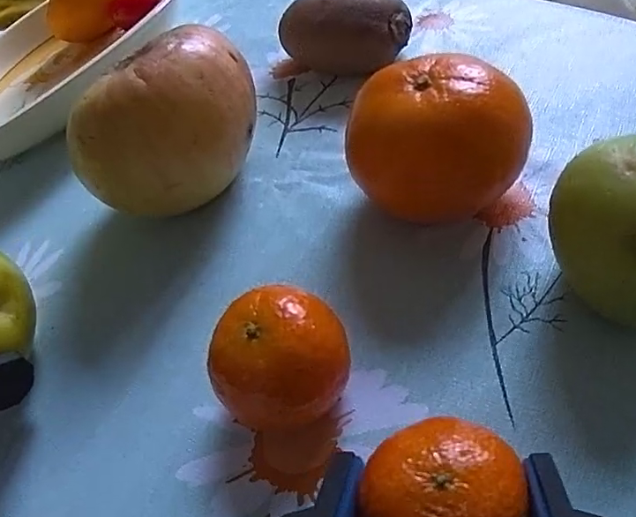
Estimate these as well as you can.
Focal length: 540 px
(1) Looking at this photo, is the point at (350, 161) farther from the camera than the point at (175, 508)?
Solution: yes
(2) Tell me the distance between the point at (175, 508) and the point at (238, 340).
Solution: Estimated: 55 millimetres.
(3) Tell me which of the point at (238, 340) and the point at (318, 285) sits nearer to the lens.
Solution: The point at (238, 340) is closest.
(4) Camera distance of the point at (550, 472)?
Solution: Roughly 99 millimetres.
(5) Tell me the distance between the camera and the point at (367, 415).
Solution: Its depth is about 141 millimetres.
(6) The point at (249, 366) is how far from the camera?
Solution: Its depth is about 126 millimetres.
